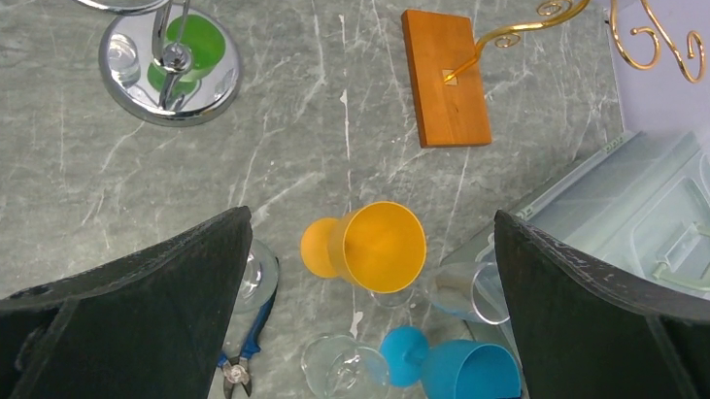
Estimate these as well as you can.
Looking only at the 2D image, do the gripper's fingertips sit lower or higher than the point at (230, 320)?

In the 2D image, the gripper's fingertips appear higher than the point at (230, 320).

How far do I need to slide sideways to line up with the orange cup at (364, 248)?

Should be 2.2 centimetres to the left.

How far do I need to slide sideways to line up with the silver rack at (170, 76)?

Should be 24.1 centimetres to the left.

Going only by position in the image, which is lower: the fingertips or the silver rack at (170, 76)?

The fingertips are lower in the image.

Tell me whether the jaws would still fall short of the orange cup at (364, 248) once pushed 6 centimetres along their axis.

yes

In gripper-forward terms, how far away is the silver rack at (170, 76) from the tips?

That'd be 29.2 centimetres.

